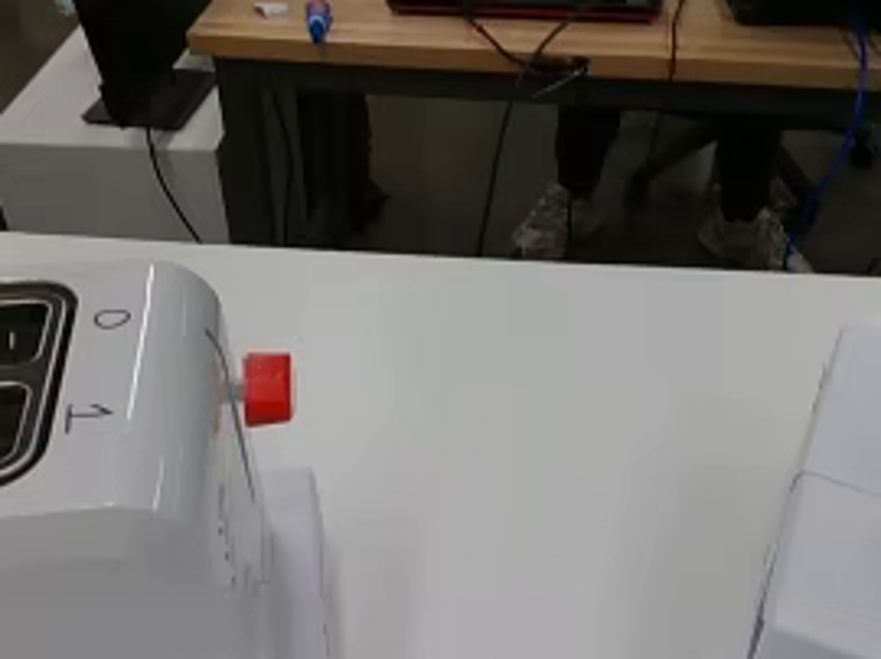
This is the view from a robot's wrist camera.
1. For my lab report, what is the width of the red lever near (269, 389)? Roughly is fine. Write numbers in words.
Two centimetres
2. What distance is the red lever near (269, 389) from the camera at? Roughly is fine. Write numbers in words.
Forty centimetres
